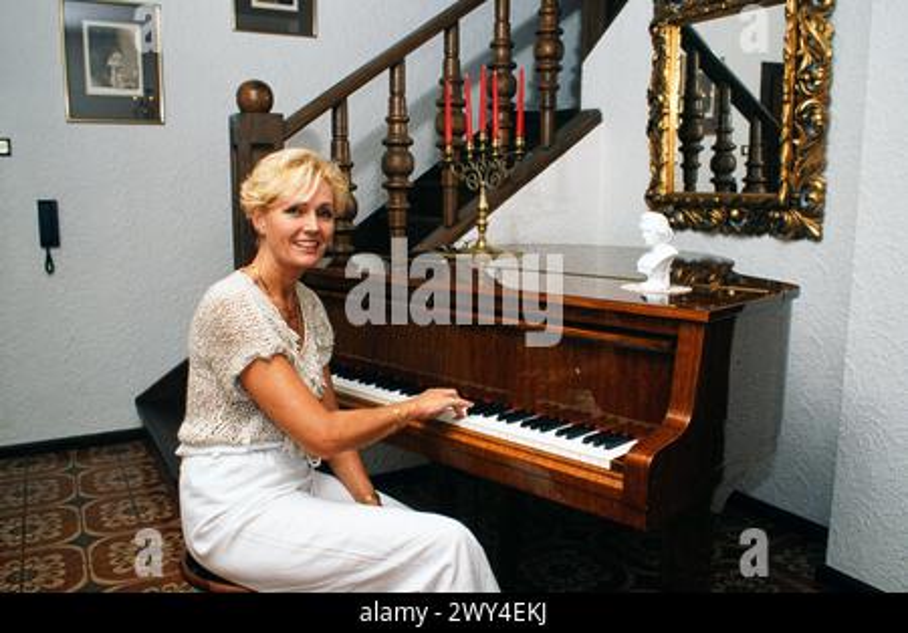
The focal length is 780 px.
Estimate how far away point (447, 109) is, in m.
2.569
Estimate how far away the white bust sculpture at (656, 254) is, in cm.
184.4
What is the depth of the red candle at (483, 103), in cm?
237.3
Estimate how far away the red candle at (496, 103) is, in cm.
242.1
